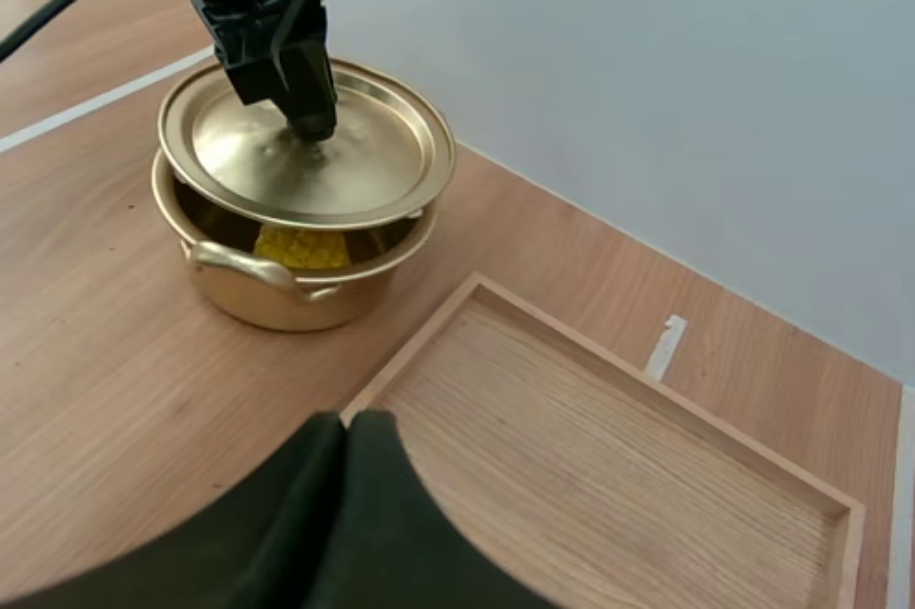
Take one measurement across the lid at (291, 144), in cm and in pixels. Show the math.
Real size ~ 16.8 cm
Opposite edges: (162, 144), (454, 144)
Apparent size = 454 - 162 = 292 px
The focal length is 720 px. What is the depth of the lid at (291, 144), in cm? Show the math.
Distance from the camera = focal length * real size / apparent size = 720 * 16.8 / 292 = 41.4 cm
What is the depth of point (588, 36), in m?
0.496
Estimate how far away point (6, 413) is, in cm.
35.2
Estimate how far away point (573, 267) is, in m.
0.522
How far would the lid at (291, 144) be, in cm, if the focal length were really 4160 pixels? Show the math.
Distance from the camera = focal length * real size / apparent size = 4160 * 16.8 / 292 = 239.3 cm
